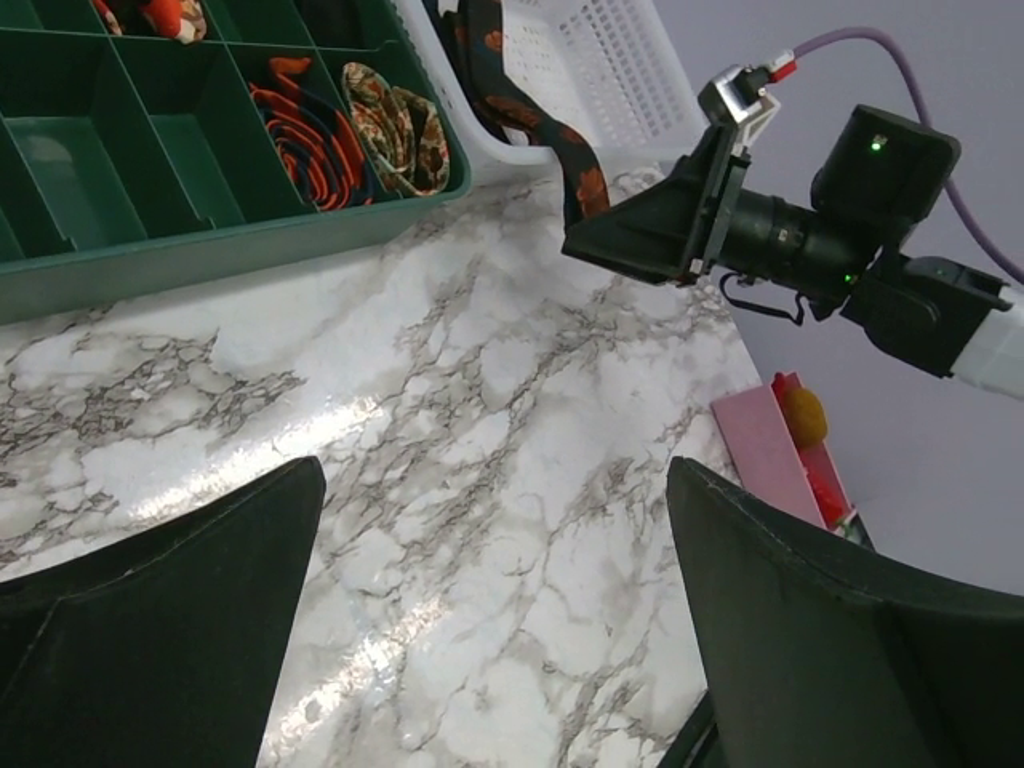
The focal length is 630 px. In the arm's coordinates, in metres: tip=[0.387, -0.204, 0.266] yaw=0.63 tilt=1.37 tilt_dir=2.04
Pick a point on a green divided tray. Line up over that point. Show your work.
Green divided tray: pixel (148, 184)
Spot straight below the gripper: (205, 583)
Error right in the picture ≈ -0.078 m
Error up in the picture ≈ 0.190 m
Picture right, in the arm's axes = (cos(yaw), sin(yaw)) = (cos(0.63), sin(0.63)) = (0.808, 0.589)
Picture up, in the arm's axes = (-sin(yaw), cos(yaw)) = (-0.589, 0.808)
Move = error right × picture right + error up × picture up = -0.078 × (0.808, 0.589) + 0.190 × (-0.589, 0.808) = (-0.175, 0.108) m
New position = tip + move = (0.387, -0.204) + (-0.175, 0.108) = (0.212, -0.096) m
Length of the move = √((-0.175)² + 0.108²) = 0.206 m
Lined up before moving (within 0.02 m)? 0.206 ≥ 0.02, so no
